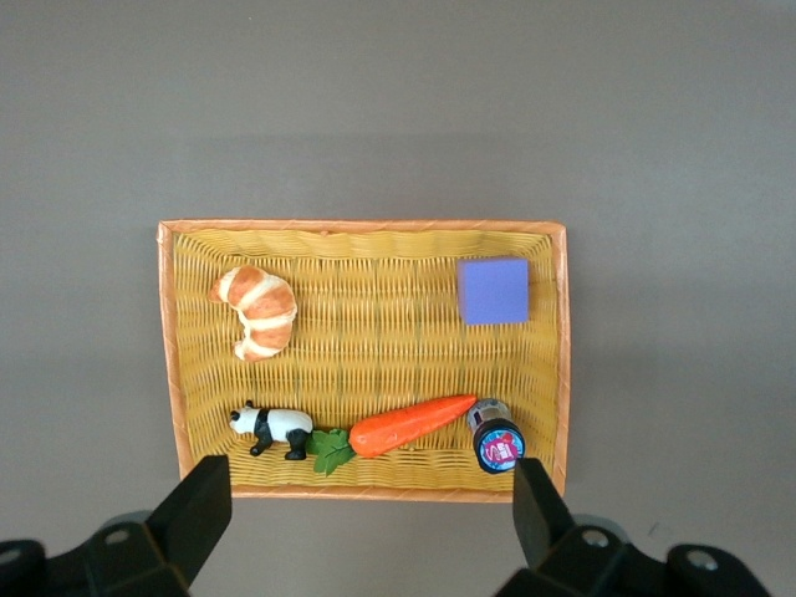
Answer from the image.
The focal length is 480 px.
Operator: Assuming the lens faces south, is the croissant east or west of the purple cube at x=493, y=285?
Robot: East.
Operator: Pulling a string tight with the purple cube at x=493, y=285 as the anchor and the croissant as the far end, which way does it stretch in the image, right or left?
Robot: Left.
